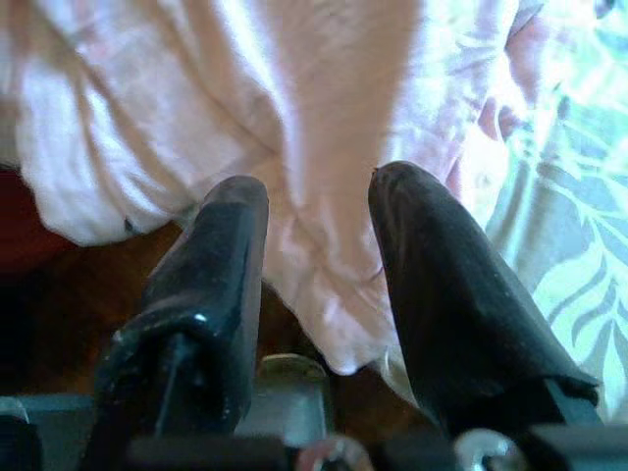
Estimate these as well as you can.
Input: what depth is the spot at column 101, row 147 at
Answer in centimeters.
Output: 23.5 centimeters.
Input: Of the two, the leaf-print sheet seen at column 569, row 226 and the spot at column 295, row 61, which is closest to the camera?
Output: The spot at column 295, row 61.
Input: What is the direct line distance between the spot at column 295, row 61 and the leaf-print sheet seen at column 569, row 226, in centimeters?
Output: 19.8 centimeters.
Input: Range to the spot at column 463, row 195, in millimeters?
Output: 222 millimeters.
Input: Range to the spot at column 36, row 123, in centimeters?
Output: 22.9 centimeters.
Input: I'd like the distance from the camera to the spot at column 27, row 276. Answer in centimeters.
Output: 85.2 centimeters.
